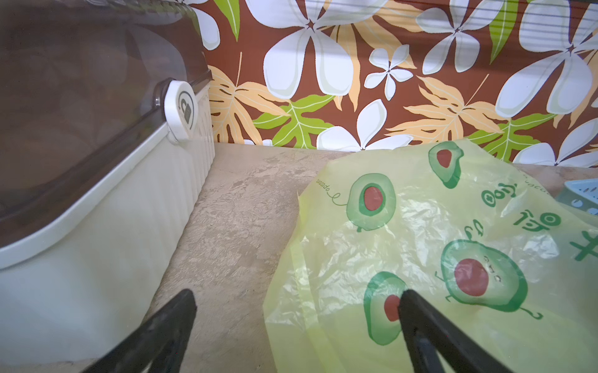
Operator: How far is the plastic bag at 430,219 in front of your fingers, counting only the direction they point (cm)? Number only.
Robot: 8.7
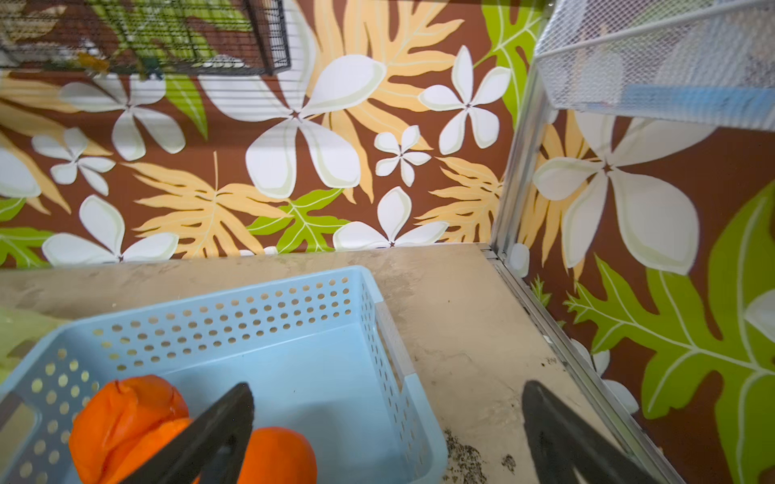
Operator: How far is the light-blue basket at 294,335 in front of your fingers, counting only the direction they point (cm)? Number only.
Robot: 18.8
